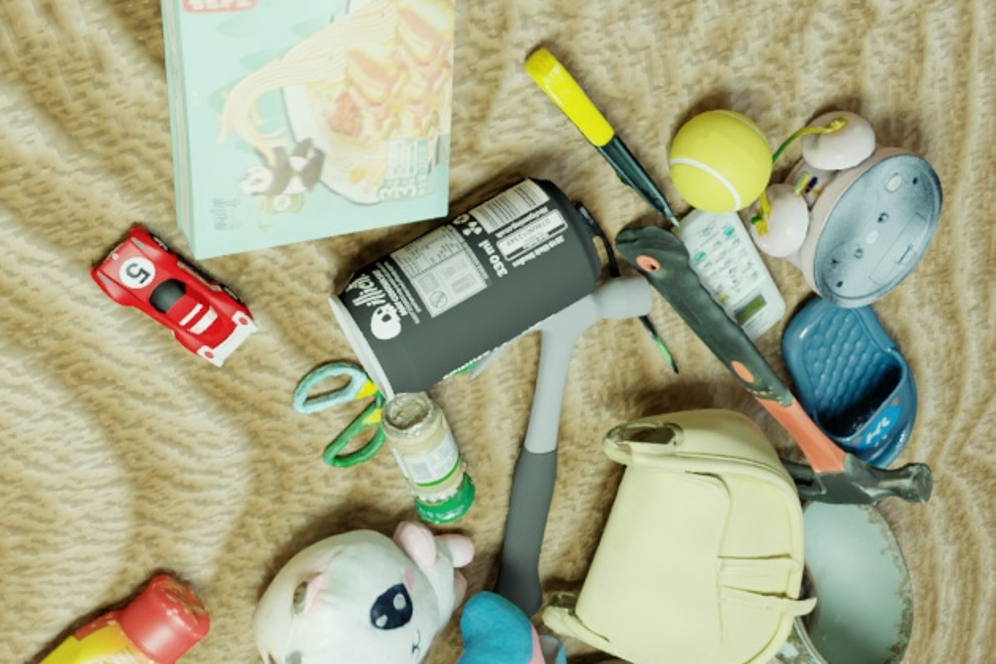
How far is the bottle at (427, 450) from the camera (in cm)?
93.0
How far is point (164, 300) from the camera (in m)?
0.777
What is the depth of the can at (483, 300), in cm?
85.6
